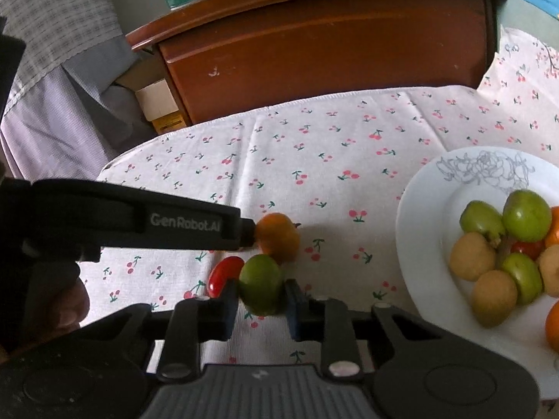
Prompt: How much jaw opening does the orange seen at (277, 236) require?
Response: Width-wise, the orange seen at (277, 236) comes in at 2.6 cm.

Prompt: Can you tell how far the plate is from the camera?
Response: Measured from the camera, the plate is 17.6 cm away.

